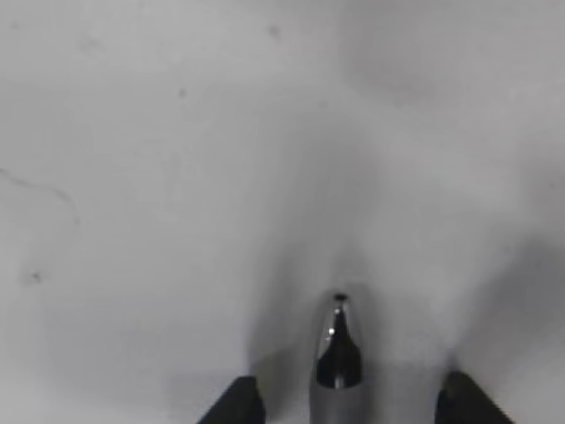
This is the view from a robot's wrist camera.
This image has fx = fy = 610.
Say how far the tool tip is from the pen near (x=338, y=394).
9 millimetres.

